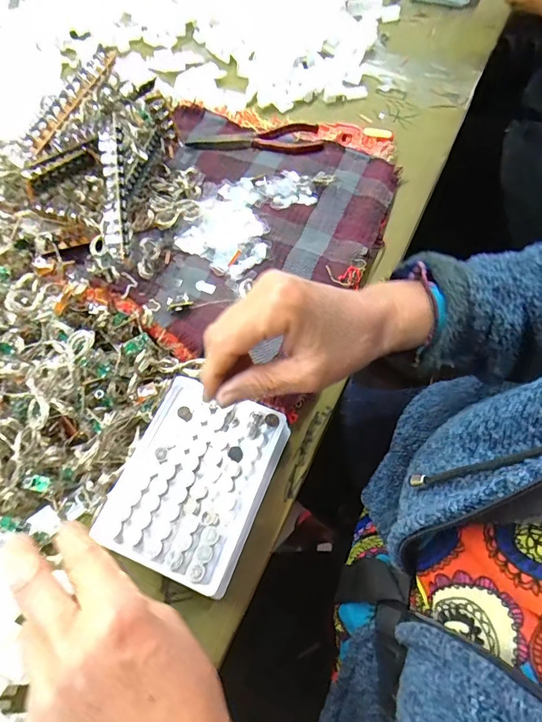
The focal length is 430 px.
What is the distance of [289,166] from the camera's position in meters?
0.48

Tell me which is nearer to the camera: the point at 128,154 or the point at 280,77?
the point at 128,154

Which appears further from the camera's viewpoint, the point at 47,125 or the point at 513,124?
the point at 513,124

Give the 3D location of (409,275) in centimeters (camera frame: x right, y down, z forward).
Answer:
(10.0, -6.2, 31.0)

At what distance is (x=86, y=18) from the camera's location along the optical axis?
2.182 ft

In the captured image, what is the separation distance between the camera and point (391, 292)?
0.945 ft

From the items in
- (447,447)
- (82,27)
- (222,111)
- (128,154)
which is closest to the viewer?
(447,447)

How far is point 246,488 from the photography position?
0.30 meters

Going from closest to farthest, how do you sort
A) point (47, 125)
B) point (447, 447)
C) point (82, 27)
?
point (447, 447)
point (47, 125)
point (82, 27)

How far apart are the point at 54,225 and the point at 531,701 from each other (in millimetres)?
472

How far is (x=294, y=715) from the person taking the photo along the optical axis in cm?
42.9

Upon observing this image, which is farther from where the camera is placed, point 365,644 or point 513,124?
point 513,124

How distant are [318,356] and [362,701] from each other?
27.4cm

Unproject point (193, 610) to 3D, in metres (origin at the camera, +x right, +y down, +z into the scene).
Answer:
(-0.053, 0.172, 0.295)

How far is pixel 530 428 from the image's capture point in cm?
21.7

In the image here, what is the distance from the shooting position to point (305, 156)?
486 millimetres

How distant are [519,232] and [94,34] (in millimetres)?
831

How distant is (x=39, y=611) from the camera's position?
20.2cm

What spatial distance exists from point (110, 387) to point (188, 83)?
456 millimetres

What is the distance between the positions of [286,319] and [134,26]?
0.70 m

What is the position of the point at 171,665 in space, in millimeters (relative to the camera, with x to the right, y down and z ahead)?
(-47, 144, 203)

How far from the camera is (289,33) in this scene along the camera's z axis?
24.43 inches

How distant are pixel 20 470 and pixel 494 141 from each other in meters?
0.81
